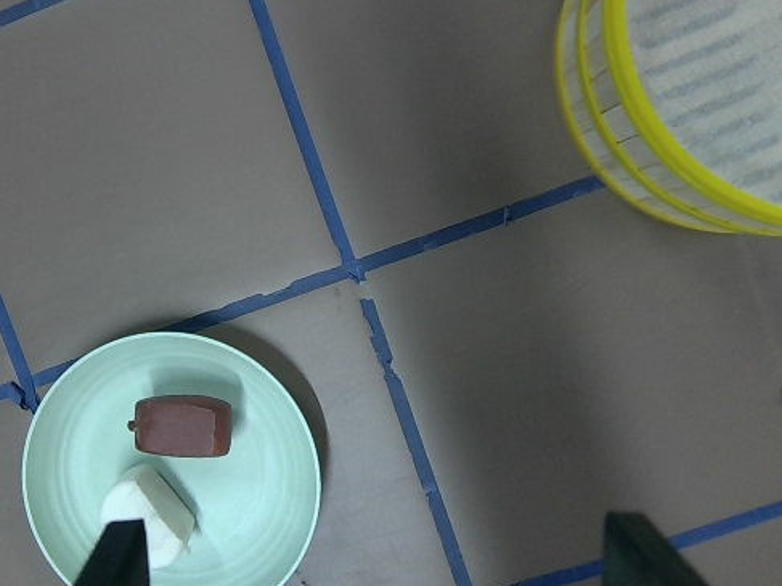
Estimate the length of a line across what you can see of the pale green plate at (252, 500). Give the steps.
True size ≈ 19.5 cm
Edges: (39, 410), (307, 546)
Size in pixels = √((307 − 39)² + (546 − 410)²) = 301 px
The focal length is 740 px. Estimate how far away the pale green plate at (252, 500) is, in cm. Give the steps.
Distance = focal length × true size ÷ size in pixels = 740 × 19.5 ÷ 301 = 47.9 cm
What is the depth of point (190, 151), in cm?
49.8
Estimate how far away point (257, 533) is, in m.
0.50
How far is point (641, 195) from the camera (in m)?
0.43
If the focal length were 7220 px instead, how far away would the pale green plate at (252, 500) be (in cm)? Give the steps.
Distance = focal length × true size ÷ size in pixels = 7220 × 19.5 ÷ 301 = 467.7 cm
